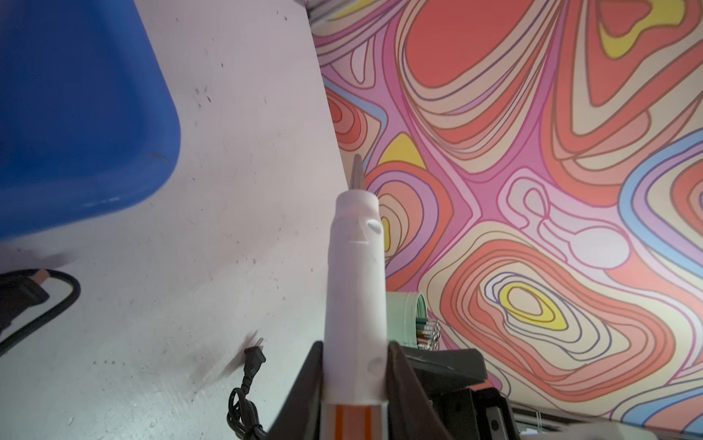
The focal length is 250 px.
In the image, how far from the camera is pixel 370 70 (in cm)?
55.7

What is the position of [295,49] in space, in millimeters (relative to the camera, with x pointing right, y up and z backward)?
(-109, 297, -467)

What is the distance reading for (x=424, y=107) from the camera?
53.3cm

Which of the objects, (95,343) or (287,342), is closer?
(95,343)

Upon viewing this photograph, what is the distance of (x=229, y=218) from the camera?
30.2cm

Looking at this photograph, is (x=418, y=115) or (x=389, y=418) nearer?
(x=389, y=418)

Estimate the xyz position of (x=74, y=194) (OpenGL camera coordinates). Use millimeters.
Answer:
(-114, 8, -101)

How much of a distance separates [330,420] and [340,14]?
2.227ft

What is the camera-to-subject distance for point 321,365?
3.16 inches

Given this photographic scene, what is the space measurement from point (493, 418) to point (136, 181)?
0.274 m

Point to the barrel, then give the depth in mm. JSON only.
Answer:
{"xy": [353, 285], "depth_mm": 86}

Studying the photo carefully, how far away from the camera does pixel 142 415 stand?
20.8 centimetres

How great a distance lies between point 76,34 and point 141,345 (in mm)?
215

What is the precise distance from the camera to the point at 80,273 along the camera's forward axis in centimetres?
18.6

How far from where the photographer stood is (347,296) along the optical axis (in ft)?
0.278

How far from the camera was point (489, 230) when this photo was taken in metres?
0.549

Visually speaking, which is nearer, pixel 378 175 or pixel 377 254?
pixel 377 254

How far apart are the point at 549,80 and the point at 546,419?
0.738 meters
